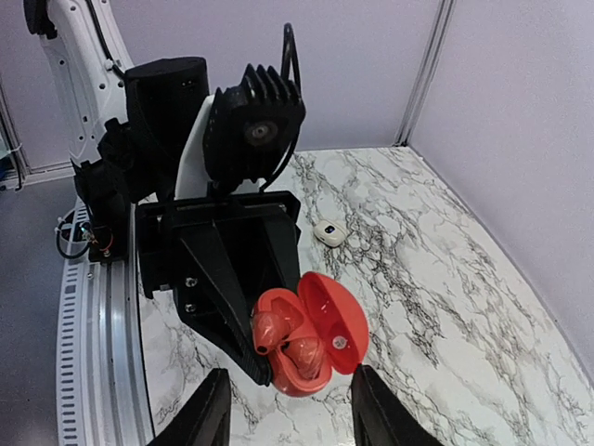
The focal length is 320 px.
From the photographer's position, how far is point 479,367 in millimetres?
398

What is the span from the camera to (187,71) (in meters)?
0.188

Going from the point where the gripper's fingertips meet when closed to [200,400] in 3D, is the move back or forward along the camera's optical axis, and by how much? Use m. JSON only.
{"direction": "back", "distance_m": 0.021}

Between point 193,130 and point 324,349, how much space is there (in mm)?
118

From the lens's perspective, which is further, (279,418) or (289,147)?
(279,418)

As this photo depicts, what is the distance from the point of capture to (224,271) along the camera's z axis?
145 mm

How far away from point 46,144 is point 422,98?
3.154ft

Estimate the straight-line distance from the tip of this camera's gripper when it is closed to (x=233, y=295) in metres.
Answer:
0.056

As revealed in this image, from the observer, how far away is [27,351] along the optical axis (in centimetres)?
31.9

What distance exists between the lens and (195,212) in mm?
164

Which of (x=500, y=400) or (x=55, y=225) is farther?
(x=55, y=225)

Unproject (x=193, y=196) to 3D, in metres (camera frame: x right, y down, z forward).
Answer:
(-0.054, -0.014, 0.175)

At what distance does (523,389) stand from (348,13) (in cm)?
80.4

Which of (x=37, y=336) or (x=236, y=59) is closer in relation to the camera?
(x=37, y=336)

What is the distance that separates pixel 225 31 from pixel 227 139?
0.558m

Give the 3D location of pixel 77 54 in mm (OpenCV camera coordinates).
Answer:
(-208, -164, 238)

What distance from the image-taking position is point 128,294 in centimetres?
42.0

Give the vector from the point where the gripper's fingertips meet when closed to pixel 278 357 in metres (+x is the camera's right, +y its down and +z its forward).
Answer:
(-0.005, 0.002, 0.024)

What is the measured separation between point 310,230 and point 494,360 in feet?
1.273

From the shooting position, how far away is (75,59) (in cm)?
24.5

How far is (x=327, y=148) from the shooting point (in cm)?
85.0

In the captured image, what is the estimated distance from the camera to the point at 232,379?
359 millimetres

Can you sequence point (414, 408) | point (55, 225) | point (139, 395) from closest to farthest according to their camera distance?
point (139, 395) < point (414, 408) < point (55, 225)

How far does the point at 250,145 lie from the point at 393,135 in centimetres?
86.2

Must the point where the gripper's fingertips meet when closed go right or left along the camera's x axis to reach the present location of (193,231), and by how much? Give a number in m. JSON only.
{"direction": "left", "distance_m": 0.048}

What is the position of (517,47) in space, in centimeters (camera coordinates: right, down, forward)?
(48.6, -36.7, 49.2)

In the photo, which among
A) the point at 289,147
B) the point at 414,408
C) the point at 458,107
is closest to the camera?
the point at 289,147
